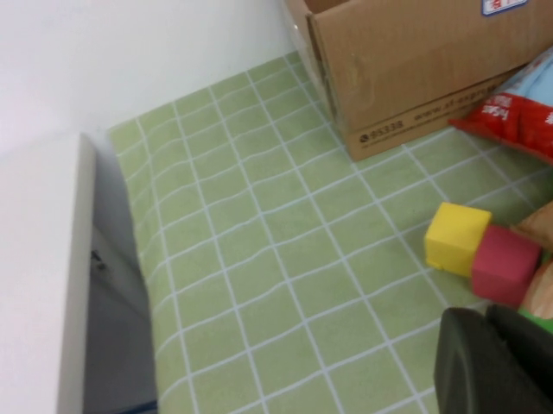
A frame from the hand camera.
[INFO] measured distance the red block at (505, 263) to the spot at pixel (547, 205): 4.7 cm
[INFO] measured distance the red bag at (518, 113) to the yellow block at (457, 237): 10.2 cm
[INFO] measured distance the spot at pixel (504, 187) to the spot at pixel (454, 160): 5.1 cm
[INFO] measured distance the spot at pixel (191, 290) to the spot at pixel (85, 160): 27.9 cm
